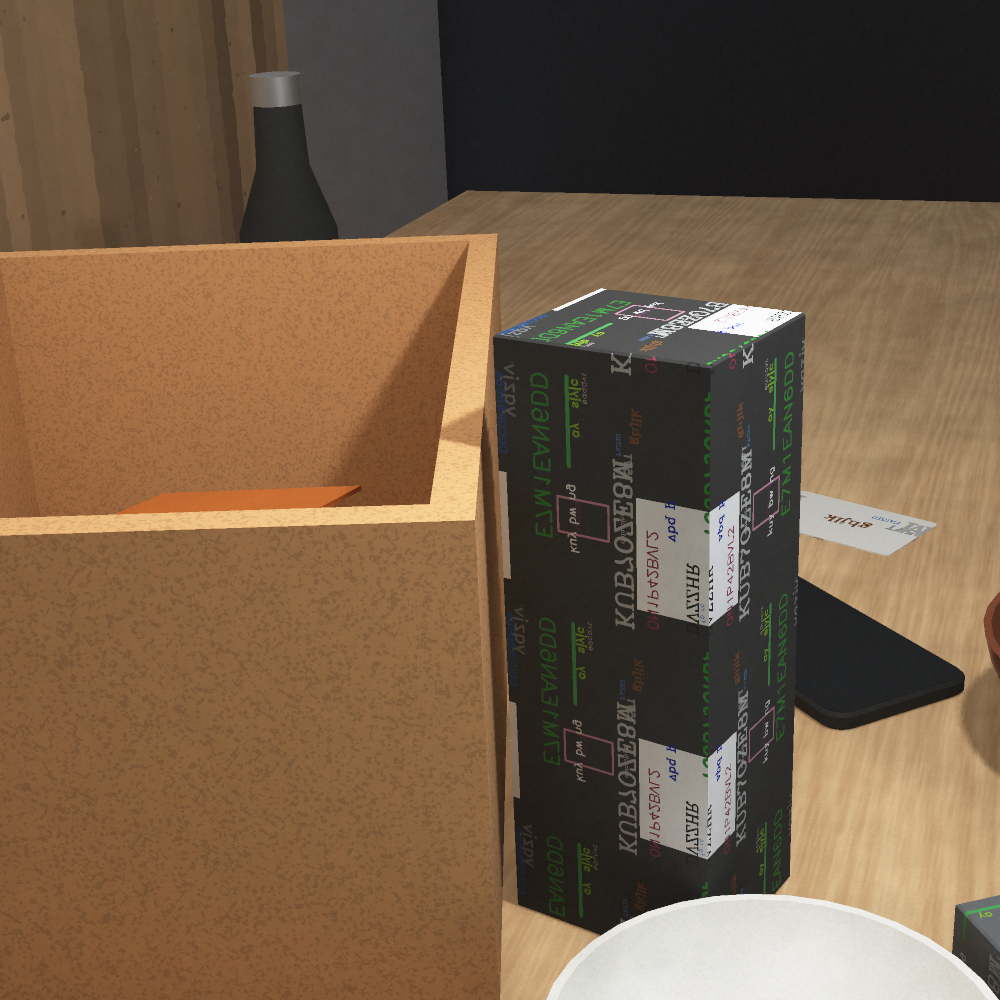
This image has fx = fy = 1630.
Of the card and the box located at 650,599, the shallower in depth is the box.
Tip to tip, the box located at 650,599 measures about 8.0 in.
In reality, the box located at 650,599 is 3.8 in wide.
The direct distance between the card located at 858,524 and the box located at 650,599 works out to 16.3 in.
